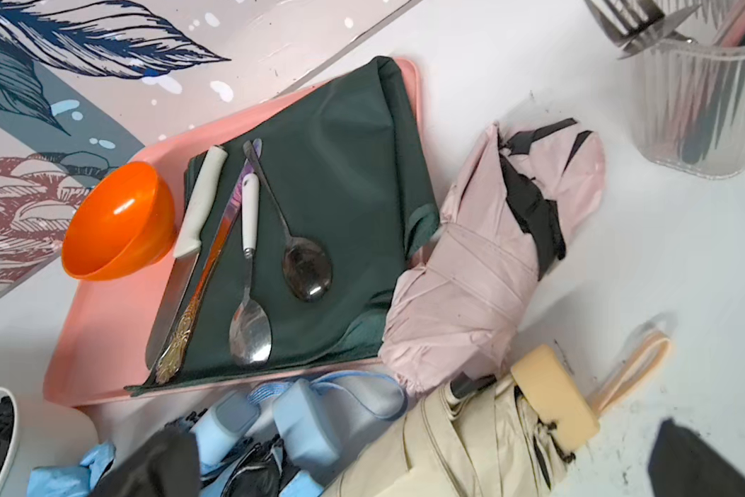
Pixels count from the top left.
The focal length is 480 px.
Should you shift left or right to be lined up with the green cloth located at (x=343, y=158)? left
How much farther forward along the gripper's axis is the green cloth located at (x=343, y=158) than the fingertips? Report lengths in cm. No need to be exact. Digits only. 32
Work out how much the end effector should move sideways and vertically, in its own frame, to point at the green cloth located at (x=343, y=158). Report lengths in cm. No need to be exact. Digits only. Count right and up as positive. -7, -8
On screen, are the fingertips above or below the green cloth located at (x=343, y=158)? below
